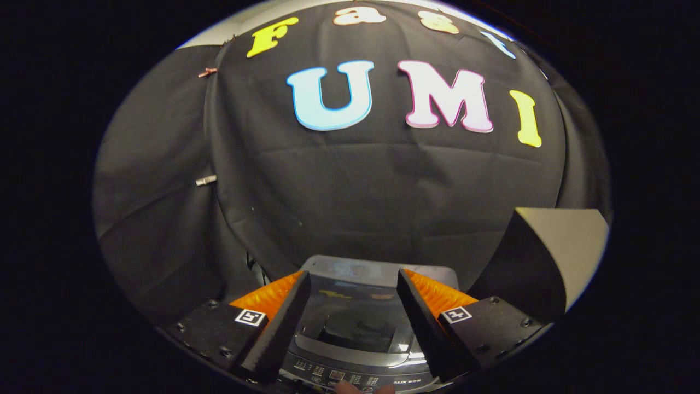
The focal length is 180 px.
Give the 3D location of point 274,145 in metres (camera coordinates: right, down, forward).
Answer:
(-0.312, -0.260, 0.611)

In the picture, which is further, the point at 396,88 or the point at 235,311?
the point at 396,88

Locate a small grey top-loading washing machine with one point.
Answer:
(355,323)

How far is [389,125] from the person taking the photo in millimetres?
533

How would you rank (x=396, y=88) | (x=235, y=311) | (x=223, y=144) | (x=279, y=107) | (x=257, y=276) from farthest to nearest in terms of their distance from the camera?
(x=257, y=276), (x=223, y=144), (x=279, y=107), (x=396, y=88), (x=235, y=311)

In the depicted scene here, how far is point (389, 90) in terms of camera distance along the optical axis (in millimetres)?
479

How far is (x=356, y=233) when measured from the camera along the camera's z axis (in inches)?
28.20

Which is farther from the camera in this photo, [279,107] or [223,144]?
[223,144]

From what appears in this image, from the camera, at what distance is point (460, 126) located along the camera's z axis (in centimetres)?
48.9

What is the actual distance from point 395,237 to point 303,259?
473mm

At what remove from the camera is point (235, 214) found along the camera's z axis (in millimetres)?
763

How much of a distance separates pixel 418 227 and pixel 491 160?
0.424m

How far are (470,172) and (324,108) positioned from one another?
1.911 ft

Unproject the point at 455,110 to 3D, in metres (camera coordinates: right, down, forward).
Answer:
(0.350, -0.374, 0.466)

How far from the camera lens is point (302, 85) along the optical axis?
50.4 cm

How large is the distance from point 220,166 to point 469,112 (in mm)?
1074

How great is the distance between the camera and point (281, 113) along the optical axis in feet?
1.832

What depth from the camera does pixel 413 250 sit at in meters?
0.712
